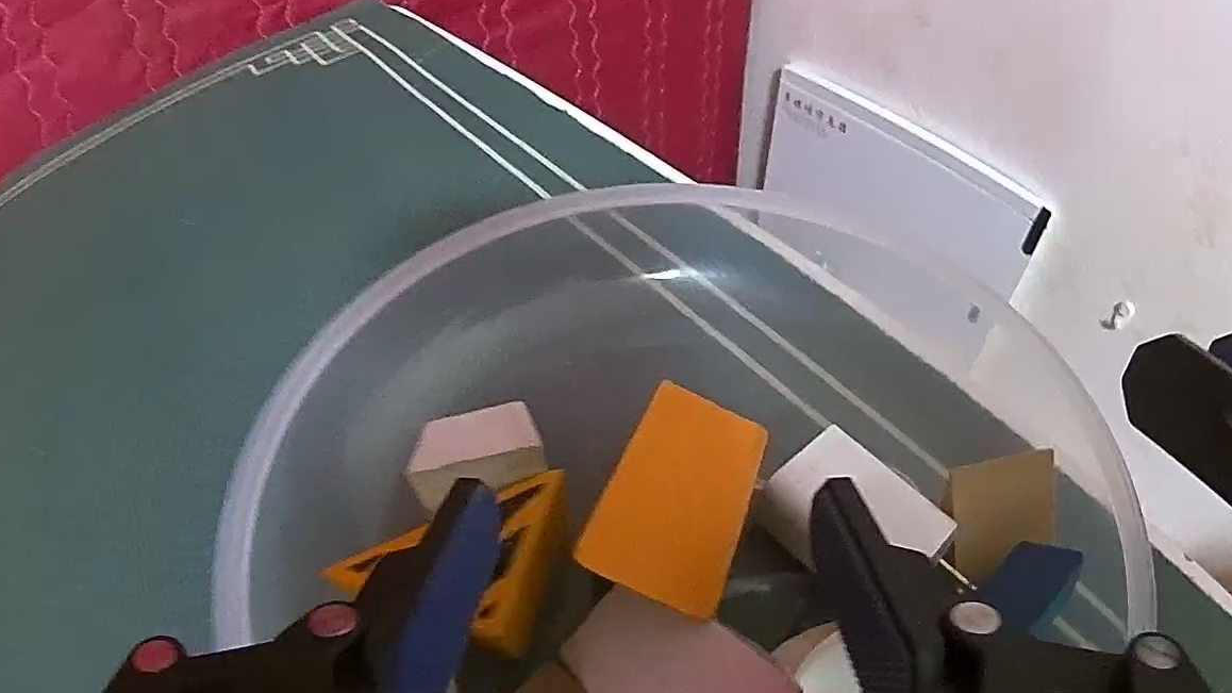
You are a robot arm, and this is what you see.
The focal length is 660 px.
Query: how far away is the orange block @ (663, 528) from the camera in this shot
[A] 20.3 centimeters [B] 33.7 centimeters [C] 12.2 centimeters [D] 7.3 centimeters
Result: C
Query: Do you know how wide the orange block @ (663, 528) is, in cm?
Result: 2.8 centimeters
